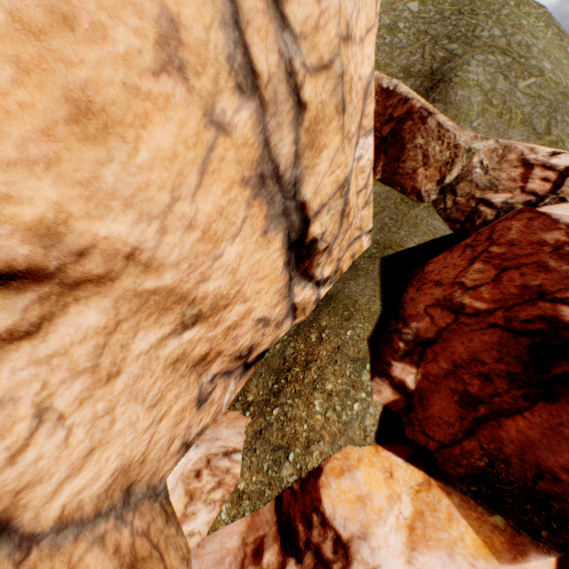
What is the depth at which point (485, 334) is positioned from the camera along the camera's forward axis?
7.17m

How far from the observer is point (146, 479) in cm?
570

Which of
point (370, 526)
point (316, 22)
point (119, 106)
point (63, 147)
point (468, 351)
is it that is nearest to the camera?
point (63, 147)

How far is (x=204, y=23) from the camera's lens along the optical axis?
9.16 feet

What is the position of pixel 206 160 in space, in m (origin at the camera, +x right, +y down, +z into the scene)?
(-0.95, -1.51, 3.47)

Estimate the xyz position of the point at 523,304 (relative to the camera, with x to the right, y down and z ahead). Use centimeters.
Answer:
(565, 47, 674)

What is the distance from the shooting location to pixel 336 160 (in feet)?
20.3

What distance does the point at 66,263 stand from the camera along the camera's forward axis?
2.75 m

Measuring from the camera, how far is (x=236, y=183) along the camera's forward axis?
13.3 feet

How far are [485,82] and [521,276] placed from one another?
13139mm

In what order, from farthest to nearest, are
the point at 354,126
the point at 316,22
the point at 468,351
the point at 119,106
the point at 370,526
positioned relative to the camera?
the point at 468,351, the point at 354,126, the point at 370,526, the point at 316,22, the point at 119,106

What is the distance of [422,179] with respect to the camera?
1216cm

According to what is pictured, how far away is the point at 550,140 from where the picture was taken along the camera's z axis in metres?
13.2

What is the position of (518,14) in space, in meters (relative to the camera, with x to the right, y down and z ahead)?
(14.47, -16.67, 17.58)

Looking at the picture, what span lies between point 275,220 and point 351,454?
5.96 metres

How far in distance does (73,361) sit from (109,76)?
2872 millimetres

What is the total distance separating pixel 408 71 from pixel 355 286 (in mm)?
14343

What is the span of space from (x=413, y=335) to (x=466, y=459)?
3034 mm

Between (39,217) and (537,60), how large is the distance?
2312 cm

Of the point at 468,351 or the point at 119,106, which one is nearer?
the point at 119,106

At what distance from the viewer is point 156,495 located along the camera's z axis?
236 inches

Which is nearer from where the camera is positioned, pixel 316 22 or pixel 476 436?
pixel 316 22
